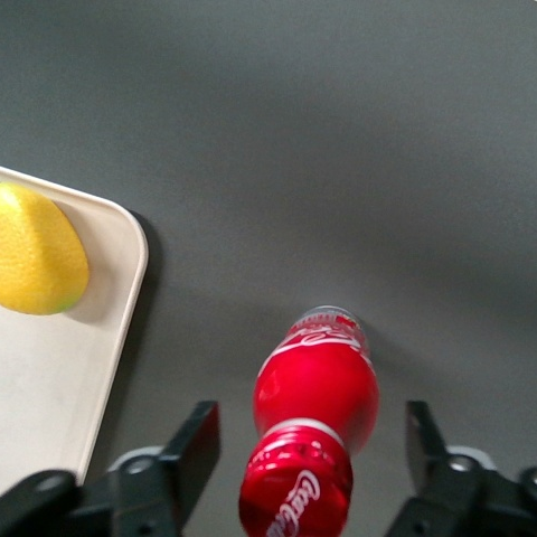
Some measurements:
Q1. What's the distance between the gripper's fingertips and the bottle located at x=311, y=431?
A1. Approximately 1.8 inches.

